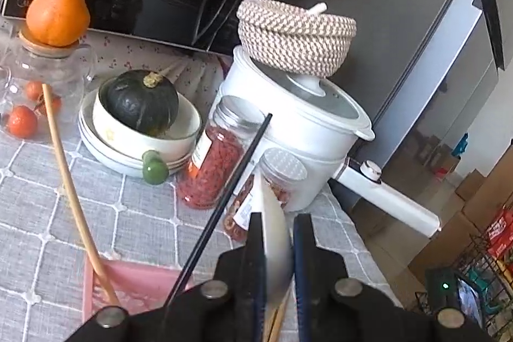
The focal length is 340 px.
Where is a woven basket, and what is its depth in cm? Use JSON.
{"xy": [297, 31], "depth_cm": 40.7}
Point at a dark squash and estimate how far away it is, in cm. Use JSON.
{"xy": [139, 102], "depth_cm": 38.4}
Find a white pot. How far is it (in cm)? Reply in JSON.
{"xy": [311, 124], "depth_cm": 41.4}
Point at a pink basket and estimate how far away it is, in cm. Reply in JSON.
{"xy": [136, 285], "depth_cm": 20.2}
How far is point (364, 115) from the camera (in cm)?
51.8
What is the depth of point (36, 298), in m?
0.206
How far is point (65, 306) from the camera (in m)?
0.219
